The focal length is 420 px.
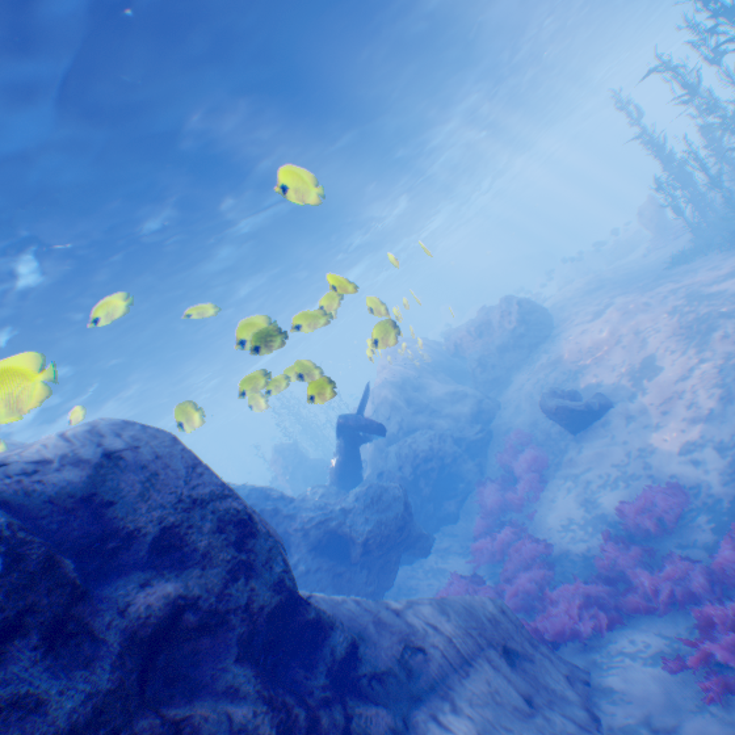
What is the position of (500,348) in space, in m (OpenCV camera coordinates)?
(6.67, -0.92, 20.96)

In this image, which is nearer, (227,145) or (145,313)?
(227,145)

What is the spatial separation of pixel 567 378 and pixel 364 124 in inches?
508

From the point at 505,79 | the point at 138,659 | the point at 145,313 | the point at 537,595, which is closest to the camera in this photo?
the point at 138,659

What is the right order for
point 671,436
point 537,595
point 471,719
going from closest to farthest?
point 471,719
point 537,595
point 671,436

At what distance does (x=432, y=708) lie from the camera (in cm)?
558

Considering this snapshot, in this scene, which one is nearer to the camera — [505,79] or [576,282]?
[505,79]

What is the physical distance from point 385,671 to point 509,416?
13724 mm

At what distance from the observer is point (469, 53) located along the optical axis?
17631 millimetres

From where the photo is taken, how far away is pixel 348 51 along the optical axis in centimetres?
1277

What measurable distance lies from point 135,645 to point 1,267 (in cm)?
1164

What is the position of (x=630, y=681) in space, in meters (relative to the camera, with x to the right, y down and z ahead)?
(4.14, 4.95, 6.49)

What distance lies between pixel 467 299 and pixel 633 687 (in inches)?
2158

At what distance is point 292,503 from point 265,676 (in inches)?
317

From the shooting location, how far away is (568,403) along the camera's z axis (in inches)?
530

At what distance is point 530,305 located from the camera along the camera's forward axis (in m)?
21.3

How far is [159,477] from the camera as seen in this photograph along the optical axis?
194 inches

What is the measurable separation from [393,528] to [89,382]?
1754cm

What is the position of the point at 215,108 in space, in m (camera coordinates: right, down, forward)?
(-4.01, -6.85, 11.27)

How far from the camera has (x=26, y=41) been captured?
23.9 ft

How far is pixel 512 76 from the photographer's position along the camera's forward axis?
22.9 metres

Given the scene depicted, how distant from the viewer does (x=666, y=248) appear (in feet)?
75.2

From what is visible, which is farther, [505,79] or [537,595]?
[505,79]
